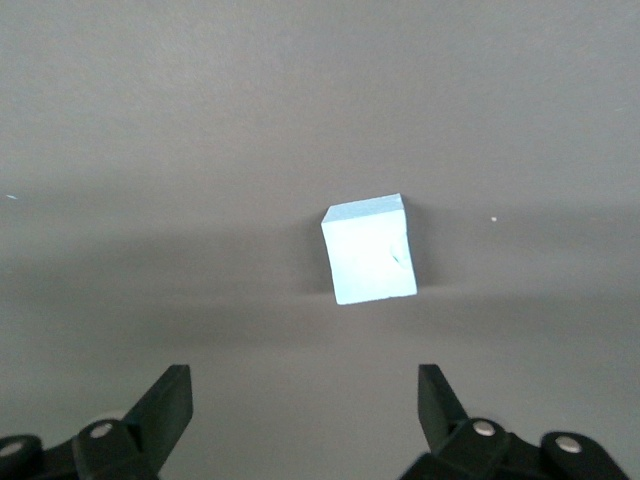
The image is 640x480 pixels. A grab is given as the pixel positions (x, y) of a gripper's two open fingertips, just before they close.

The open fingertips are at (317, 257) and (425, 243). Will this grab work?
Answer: Yes

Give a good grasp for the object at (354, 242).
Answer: [[319, 253], [420, 237]]

